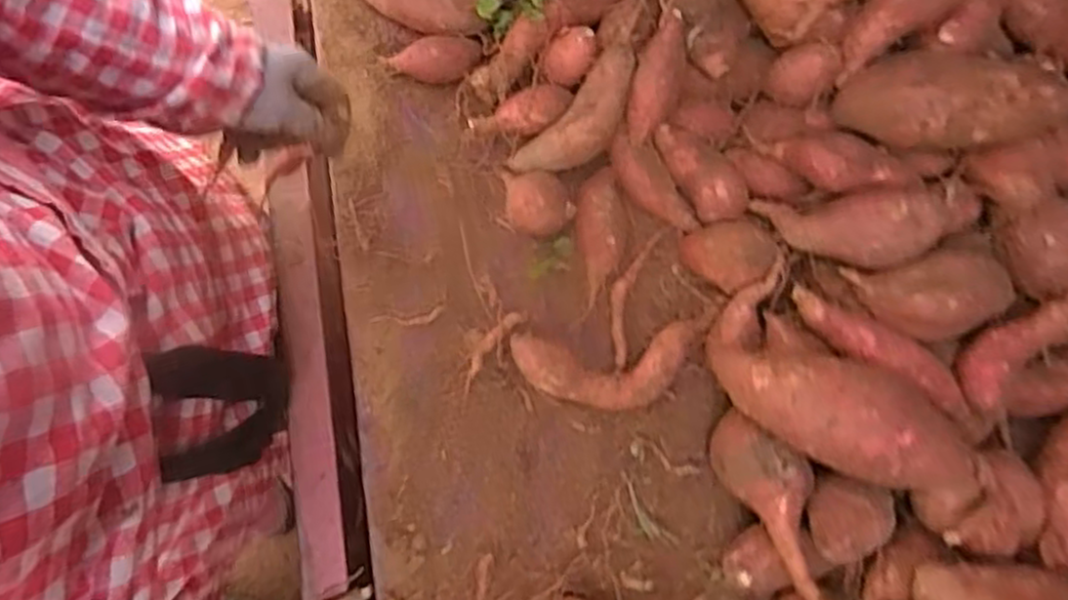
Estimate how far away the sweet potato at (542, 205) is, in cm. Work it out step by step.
Edge pixels: (503, 207), (573, 207)
Physical size ≈ 6.0 cm
Size in pixels = 573 − 503 = 70 px
Focal length ≈ 730 px
Depth = focal length × physical size / size in pixels = 730 × 6.0 / 70 = 62.6 cm
